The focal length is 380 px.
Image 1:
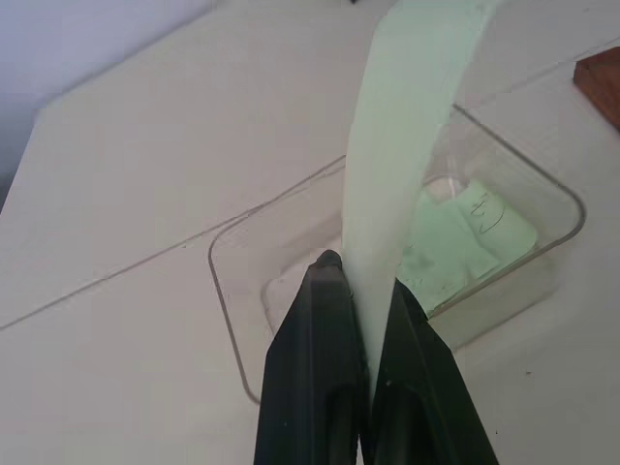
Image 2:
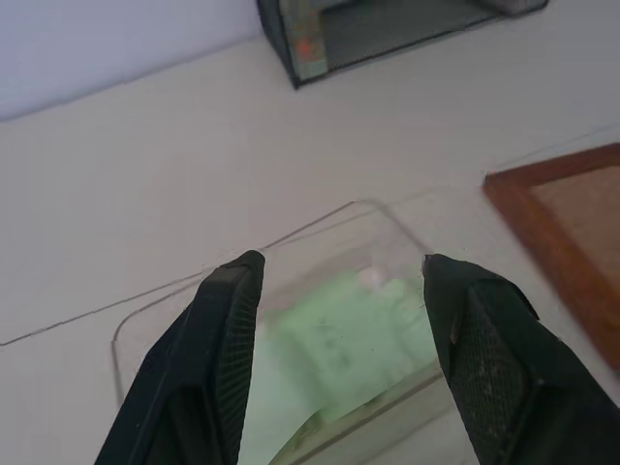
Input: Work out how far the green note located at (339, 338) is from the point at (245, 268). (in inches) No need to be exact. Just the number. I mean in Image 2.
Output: 5
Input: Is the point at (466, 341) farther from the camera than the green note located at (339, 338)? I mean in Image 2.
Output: no
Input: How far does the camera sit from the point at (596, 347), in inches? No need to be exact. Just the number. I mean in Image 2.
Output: 7
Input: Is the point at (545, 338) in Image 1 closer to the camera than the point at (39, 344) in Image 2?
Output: yes
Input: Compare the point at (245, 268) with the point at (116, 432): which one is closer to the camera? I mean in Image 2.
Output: point at (116, 432)
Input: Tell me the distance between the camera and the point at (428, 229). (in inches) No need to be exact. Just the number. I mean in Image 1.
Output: 9
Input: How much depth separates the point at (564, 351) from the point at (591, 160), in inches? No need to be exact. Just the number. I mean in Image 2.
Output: 7
